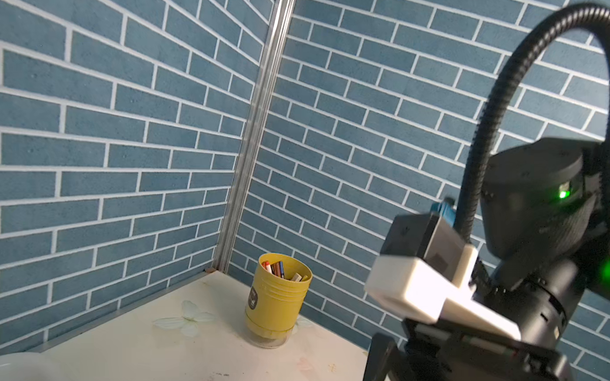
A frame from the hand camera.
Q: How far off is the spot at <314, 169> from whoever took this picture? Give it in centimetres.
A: 74.2 centimetres.
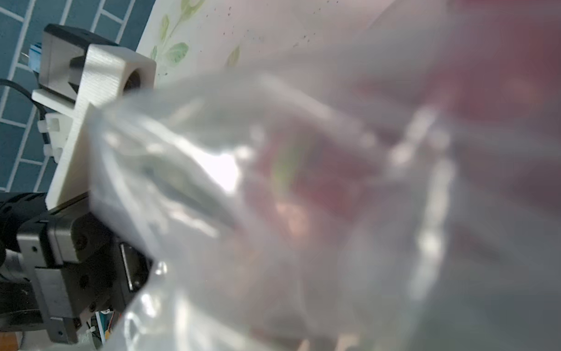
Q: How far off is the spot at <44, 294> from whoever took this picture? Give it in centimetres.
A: 13.9 centimetres.
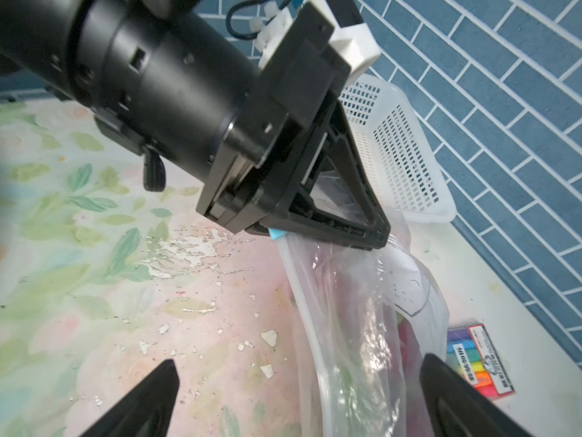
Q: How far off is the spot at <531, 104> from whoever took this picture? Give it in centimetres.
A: 41.2 centimetres.
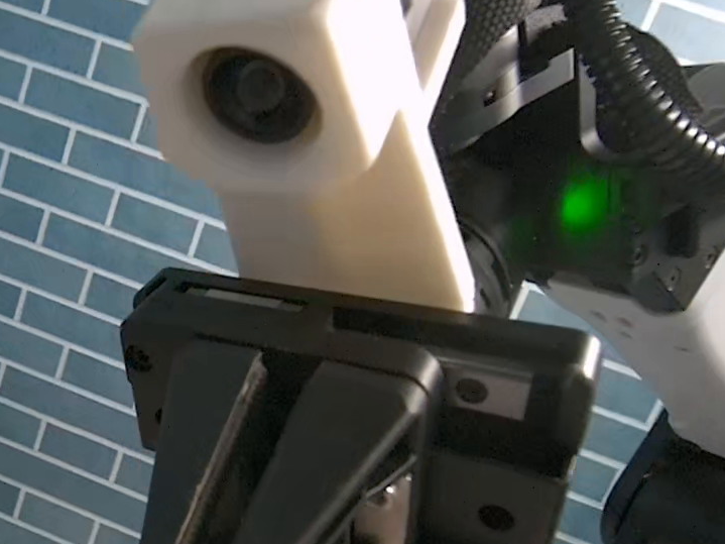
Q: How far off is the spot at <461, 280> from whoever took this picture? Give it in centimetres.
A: 15.8 centimetres.
